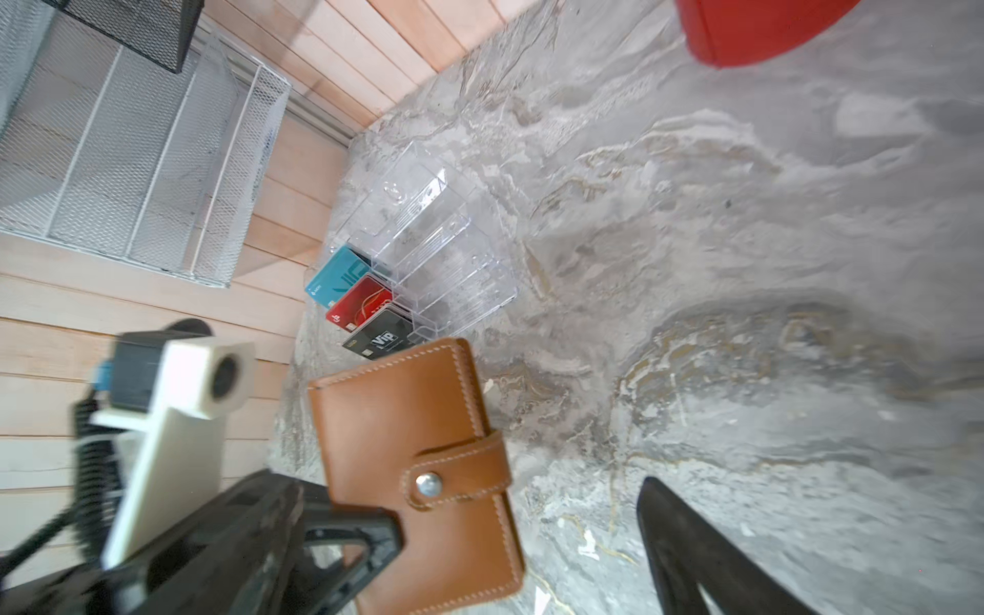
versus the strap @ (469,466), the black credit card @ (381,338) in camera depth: farther
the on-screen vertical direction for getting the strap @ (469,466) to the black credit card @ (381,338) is up
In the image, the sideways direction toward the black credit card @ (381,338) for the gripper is left.
